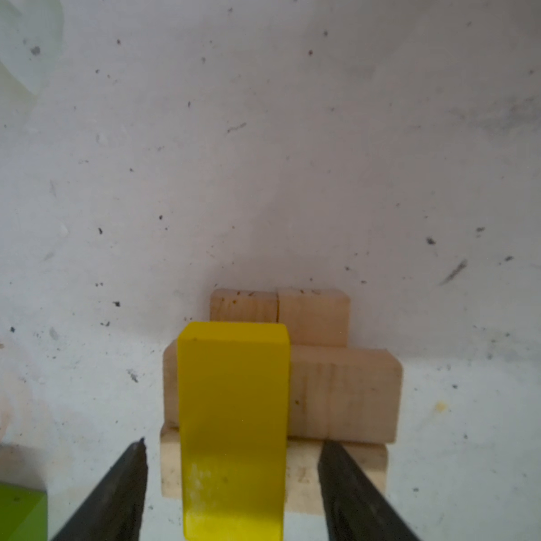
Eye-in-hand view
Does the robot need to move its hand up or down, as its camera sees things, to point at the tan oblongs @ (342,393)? Up.
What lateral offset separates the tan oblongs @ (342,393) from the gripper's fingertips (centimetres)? Right 3.5 cm.
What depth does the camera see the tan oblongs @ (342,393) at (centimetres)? ~9.4 cm.
